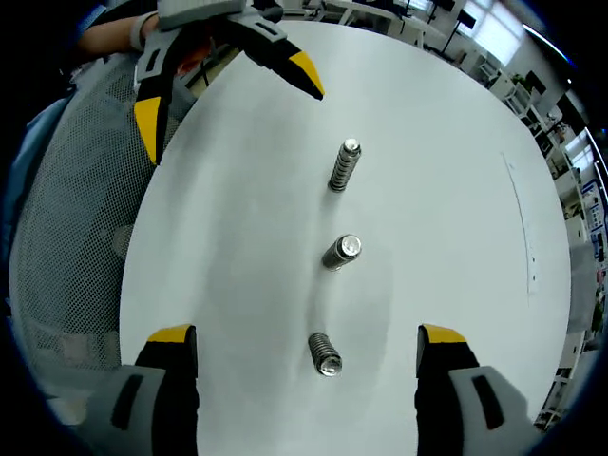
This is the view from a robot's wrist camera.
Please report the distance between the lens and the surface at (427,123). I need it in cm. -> 23.0 cm
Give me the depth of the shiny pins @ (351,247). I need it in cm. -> 11.1 cm
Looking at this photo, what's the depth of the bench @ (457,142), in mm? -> 228 mm
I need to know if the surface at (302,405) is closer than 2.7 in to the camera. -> no
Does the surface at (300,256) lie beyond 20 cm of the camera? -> no
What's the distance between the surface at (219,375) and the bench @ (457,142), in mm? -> 425 mm
